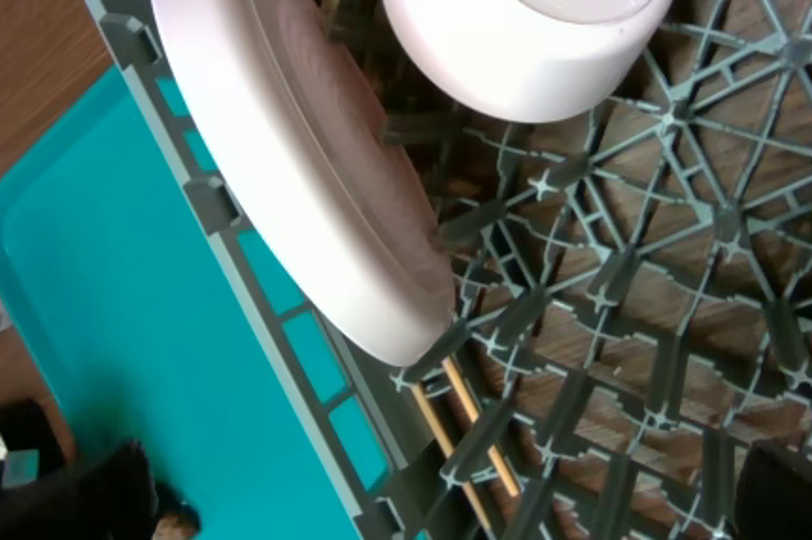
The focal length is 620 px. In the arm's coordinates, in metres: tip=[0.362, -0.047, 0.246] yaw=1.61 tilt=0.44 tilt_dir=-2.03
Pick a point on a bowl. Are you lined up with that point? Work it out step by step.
Bowl: at (533, 4)
Going straight down, the gripper lands at: (625, 216)
Offset right in the picture ≈ -0.024 m
Offset up in the picture ≈ 0.089 m
Picture right, in the arm's axes = (cos(yaw), sin(yaw)) = (cos(1.61), sin(1.61)) = (-0.039, 0.999)
Picture up, in the arm's axes = (-sin(yaw), cos(yaw)) = (-0.999, -0.039)
Move = offset right × picture right + offset up × picture up = -0.024 × (-0.039, 0.999) + 0.089 × (-0.999, -0.039) = (-0.088, -0.027) m
Goal = tip + move = (0.362, -0.047) + (-0.088, -0.027) = (0.274, -0.074) m
Length of the move = √((-0.088)² + (-0.027)²) = 0.092 m
Lined up (within 0.02 m)? 0.092 ≥ 0.02, so no
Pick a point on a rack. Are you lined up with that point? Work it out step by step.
Rack: at (467, 514)
Going straight down, the gripper lands at: (625, 216)
Offset right in the picture ≈ -0.082 m
Offset up in the picture ≈ -0.193 m
Picture right, in the arm's axes = (cos(yaw), sin(yaw)) = (cos(1.61), sin(1.61)) = (-0.039, 0.999)
Picture up, in the arm's axes = (-sin(yaw), cos(yaw)) = (-0.999, -0.039)
Move = offset right × picture right + offset up × picture up = -0.082 × (-0.039, 0.999) + (-0.193) × (-0.999, -0.039) = (0.196, -0.074) m
Goal = tip + move = (0.362, -0.047) + (0.196, -0.074) = (0.558, -0.121) m
Length of the move = √(0.196² + (-0.074)²) = 0.210 m
Lined up (within 0.02 m)? 0.210 ≥ 0.02, so no
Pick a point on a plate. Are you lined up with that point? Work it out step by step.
Plate: at (297, 174)
Going straight down, the gripper lands at: (625, 216)
Offset right in the picture ≈ -0.068 m
Offset up in the picture ≈ 0.038 m
Picture right, in the arm's axes = (cos(yaw), sin(yaw)) = (cos(1.61), sin(1.61)) = (-0.039, 0.999)
Picture up, in the arm's axes = (-sin(yaw), cos(yaw)) = (-0.999, -0.039)
Move = offset right × picture right + offset up × picture up = -0.068 × (-0.039, 0.999) + 0.038 × (-0.999, -0.039) = (-0.035, -0.069) m
Goal = tip + move = (0.362, -0.047) + (-0.035, -0.069) = (0.327, -0.116) m
Length of the move = √((-0.035)² + (-0.069)²) = 0.077 m
Lined up (within 0.02 m)? 0.077 ≥ 0.02, so no
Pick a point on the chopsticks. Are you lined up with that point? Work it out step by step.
Chopsticks: at (461, 389)
Going straight down, the gripper lands at: (625, 216)
Offset right in the picture ≈ -0.082 m
Offset up in the picture ≈ -0.103 m
Picture right, in the arm's axes = (cos(yaw), sin(yaw)) = (cos(1.61), sin(1.61)) = (-0.039, 0.999)
Picture up, in the arm's axes = (-sin(yaw), cos(yaw)) = (-0.999, -0.039)
Move = offset right × picture right + offset up × picture up = -0.082 × (-0.039, 0.999) + (-0.103) × (-0.999, -0.039) = (0.106, -0.078) m
Goal = tip + move = (0.362, -0.047) + (0.106, -0.078) = (0.468, -0.125) m
Length of the move = √(0.106² + (-0.078)²) = 0.132 m
Lined up (within 0.02 m)? 0.132 ≥ 0.02, so no
